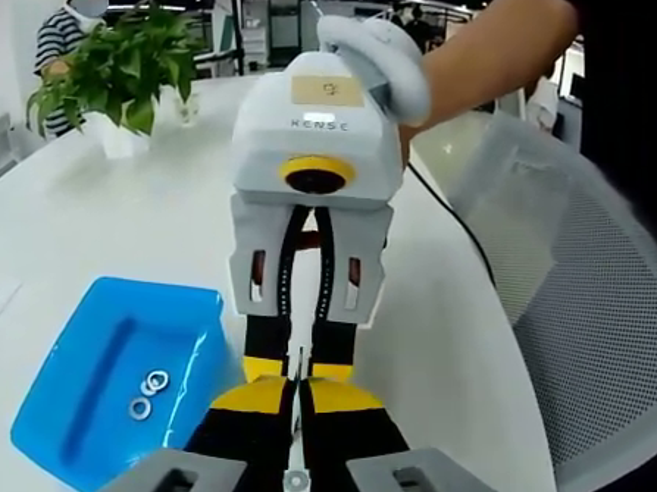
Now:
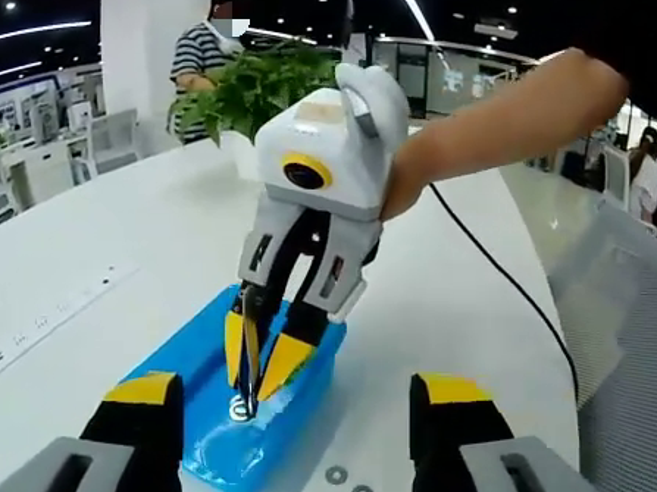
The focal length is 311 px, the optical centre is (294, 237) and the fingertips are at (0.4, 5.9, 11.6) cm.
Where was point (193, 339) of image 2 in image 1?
[74, 346]
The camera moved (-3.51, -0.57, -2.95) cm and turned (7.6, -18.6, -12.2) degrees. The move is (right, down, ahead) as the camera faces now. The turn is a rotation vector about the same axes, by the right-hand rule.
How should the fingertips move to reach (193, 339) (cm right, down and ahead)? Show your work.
Same point in image 1: (74, 346)
Lens distortion: too large to triangulate
Depth ≈ 25.3 cm
Right of the camera ≈ -8.9 cm
Down from the camera ≈ 9.0 cm
Offset = (right, down, depth) - fingertips = (-8.9, 9.0, 25.3) - (0.4, 5.9, 11.6) = (-9.3, 3.1, 13.7) cm
If I closed now, would that point be between the fingertips? no
